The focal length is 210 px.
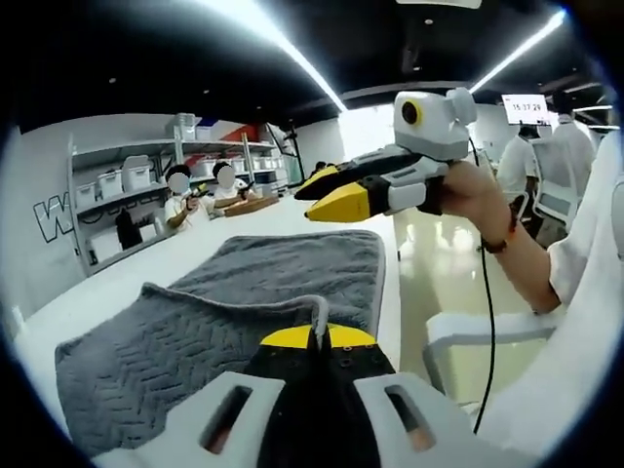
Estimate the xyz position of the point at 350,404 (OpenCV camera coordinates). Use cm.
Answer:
(1.1, 5.3, 4.7)

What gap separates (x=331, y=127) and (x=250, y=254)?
5444mm

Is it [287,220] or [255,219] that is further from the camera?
[255,219]

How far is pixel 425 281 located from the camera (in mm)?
1573

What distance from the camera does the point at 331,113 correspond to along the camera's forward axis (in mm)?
4816

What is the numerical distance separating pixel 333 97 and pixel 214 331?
180.13 inches

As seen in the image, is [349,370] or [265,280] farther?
[265,280]

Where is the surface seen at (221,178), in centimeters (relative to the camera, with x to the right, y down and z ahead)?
(-85.8, -50.3, 171.1)

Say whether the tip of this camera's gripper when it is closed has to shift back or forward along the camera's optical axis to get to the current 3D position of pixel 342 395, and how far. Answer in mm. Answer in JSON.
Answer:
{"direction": "back", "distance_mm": 73}

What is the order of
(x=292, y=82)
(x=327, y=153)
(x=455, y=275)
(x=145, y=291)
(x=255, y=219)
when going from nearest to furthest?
1. (x=145, y=291)
2. (x=255, y=219)
3. (x=455, y=275)
4. (x=292, y=82)
5. (x=327, y=153)

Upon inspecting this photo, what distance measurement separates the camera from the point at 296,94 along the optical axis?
3587 millimetres

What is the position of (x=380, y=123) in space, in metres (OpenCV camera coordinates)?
(1.729, -2.922, 4.714)

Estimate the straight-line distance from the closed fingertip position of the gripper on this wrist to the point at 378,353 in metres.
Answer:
0.058

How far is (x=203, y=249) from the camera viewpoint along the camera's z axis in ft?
1.683

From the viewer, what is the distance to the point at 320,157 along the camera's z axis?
5.219 m

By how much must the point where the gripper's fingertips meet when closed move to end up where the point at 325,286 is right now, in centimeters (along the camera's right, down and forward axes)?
(1.3, 0.6, 9.3)

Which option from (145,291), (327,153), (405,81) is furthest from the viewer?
(327,153)

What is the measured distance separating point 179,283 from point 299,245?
0.225 meters

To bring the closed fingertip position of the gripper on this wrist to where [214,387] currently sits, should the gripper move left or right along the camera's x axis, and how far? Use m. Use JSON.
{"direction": "left", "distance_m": 0.030}

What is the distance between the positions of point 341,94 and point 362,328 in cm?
518.3

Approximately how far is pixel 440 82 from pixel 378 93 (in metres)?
1.616

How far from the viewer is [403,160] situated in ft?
0.626

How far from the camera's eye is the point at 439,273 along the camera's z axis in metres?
1.614

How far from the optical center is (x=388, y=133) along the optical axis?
4.741 metres

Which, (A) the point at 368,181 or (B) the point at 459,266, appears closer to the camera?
(A) the point at 368,181

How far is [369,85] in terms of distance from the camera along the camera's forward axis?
3.698 meters

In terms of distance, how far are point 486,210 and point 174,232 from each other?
1816 mm
